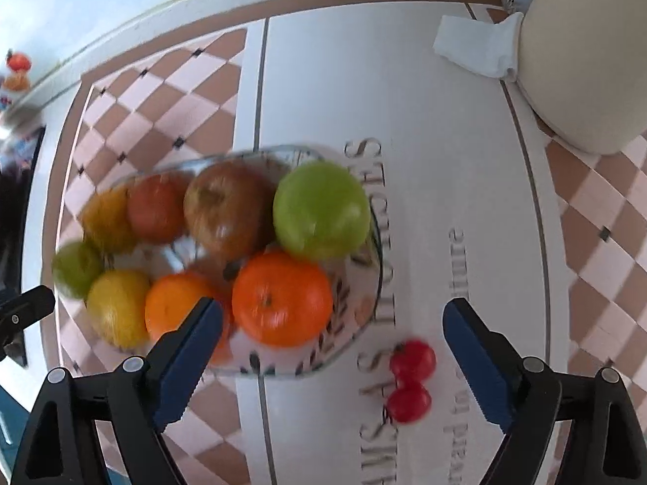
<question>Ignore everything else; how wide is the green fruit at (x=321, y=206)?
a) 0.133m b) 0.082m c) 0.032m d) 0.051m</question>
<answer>d)</answer>
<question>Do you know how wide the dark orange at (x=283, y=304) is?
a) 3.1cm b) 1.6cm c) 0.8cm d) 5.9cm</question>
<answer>d)</answer>
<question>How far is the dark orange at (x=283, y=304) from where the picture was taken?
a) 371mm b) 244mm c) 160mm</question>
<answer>c)</answer>
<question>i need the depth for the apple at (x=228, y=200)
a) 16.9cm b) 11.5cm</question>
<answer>a)</answer>
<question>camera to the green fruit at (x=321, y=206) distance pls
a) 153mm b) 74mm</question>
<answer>a)</answer>
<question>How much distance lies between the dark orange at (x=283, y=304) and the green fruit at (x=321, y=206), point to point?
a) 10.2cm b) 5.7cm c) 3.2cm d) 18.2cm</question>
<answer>b)</answer>
